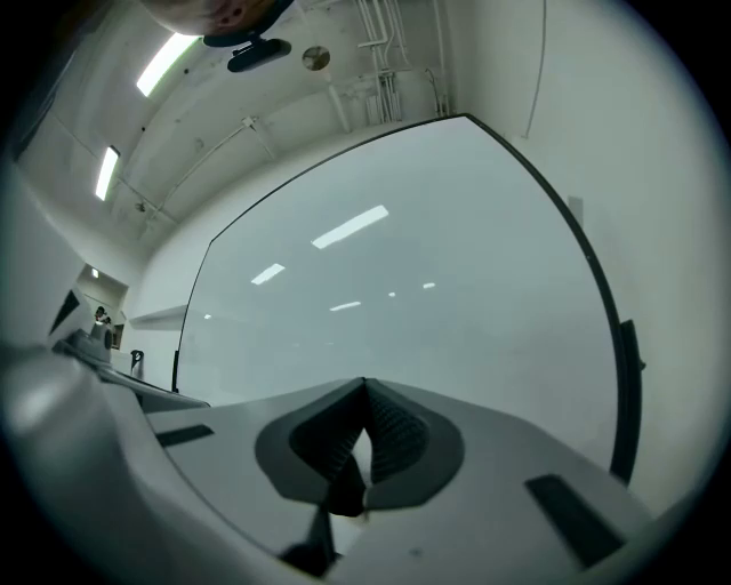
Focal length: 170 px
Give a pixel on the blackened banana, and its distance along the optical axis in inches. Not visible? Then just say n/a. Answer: n/a
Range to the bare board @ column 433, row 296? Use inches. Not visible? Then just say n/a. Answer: 7.5 inches
